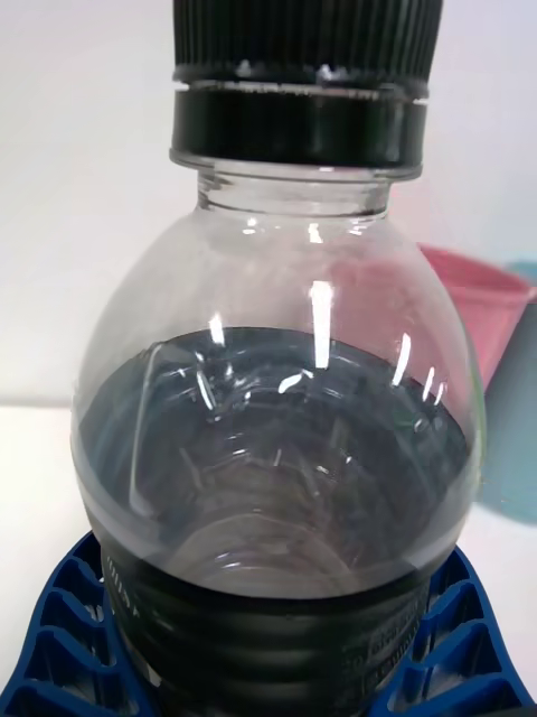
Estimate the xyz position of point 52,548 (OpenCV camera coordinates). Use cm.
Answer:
(-16.1, 14.0, 32.6)

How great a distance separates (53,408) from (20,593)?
8.71 inches

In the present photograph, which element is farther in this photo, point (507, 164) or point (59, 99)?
point (507, 164)

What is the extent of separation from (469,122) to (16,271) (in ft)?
1.426

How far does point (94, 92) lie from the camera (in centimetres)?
34.3

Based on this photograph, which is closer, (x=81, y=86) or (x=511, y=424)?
(x=81, y=86)

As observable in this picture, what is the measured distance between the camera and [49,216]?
15.09 inches

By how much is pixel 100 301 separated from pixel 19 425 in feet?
0.510

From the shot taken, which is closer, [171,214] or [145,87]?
[145,87]

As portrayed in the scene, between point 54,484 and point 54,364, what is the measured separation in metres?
0.129

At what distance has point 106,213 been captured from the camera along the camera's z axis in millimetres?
388

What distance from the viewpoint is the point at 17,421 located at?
1.481 feet

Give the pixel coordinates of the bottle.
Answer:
[281,426]

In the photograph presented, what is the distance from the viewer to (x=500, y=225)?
44.2 centimetres

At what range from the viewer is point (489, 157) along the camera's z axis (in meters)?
0.409

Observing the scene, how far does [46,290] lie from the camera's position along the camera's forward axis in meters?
0.414

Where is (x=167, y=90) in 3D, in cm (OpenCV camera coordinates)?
(-8.0, -21.7, 35.0)

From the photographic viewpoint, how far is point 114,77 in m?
0.340
